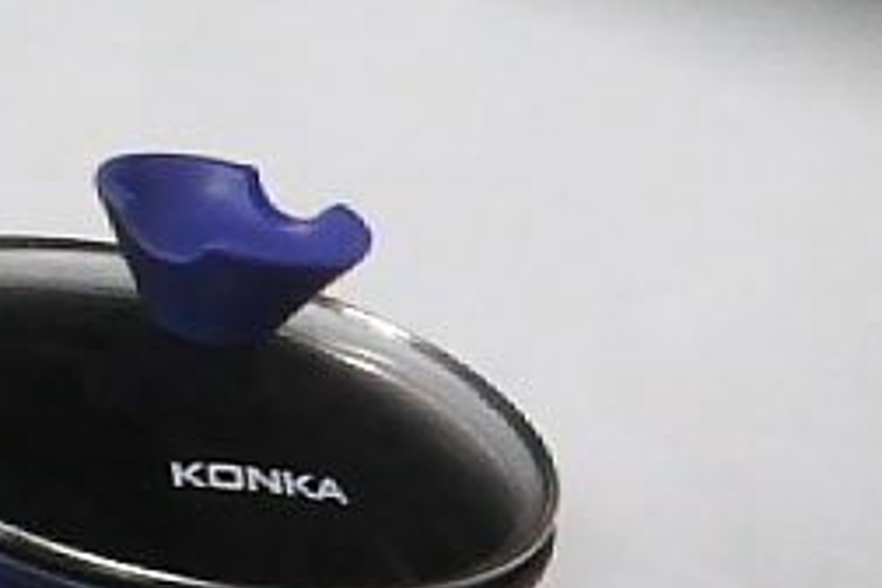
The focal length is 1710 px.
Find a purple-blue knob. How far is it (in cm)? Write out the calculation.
Pixel: (225, 264)
Endpoints: (124, 250), (365, 250)
Apparent size = 365 - 124 = 241 px
Real size ~ 5.2 cm
Distance from the camera = focal length * real size / apparent size = 1710 * 5.2 / 241 = 36.9 cm
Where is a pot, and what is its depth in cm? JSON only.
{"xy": [85, 575], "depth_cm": 30.3}
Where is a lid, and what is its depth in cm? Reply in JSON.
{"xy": [243, 470], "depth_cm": 34.3}
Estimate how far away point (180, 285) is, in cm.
36.3
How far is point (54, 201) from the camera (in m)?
0.726
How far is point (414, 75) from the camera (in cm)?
62.6
